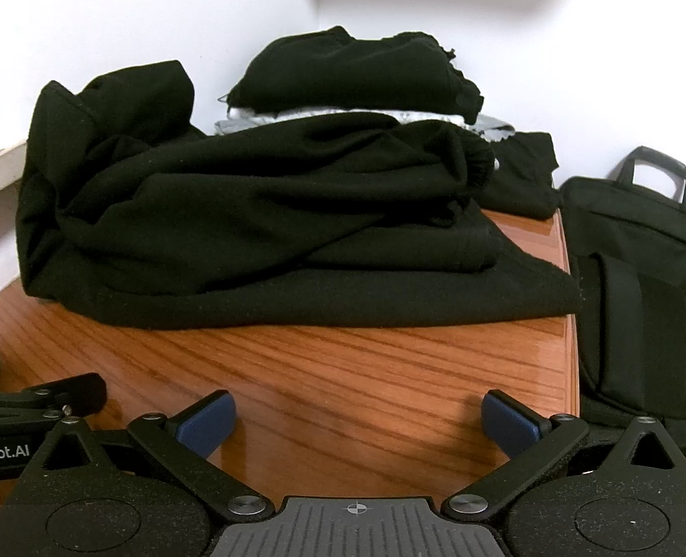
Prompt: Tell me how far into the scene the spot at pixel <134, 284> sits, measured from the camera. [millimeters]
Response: ~187 mm

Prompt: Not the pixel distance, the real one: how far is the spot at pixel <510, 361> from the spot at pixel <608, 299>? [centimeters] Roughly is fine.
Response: ~37 cm

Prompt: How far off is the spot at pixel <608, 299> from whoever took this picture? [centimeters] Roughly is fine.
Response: ~41 cm

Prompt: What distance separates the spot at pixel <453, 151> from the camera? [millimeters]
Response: ~209 mm

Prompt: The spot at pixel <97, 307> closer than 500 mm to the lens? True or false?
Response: true

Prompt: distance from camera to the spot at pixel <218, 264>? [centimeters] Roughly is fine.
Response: ~18 cm

